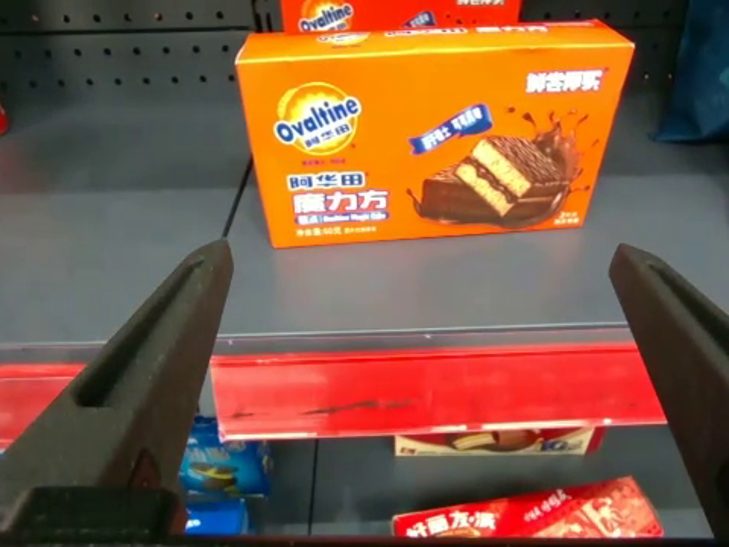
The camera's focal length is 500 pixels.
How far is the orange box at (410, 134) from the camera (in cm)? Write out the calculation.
Real size ≈ 17.6 cm
Opposite edges: (250, 142), (612, 124)
Size in the image = √((612 - 250)² + (142 - 124)²) = 362 px
Depth = focal length × real size / size in the image = 500 × 17.6 / 362 = 24.3 cm
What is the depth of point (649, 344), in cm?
10.6
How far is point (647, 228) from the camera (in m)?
0.285
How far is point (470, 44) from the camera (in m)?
0.220
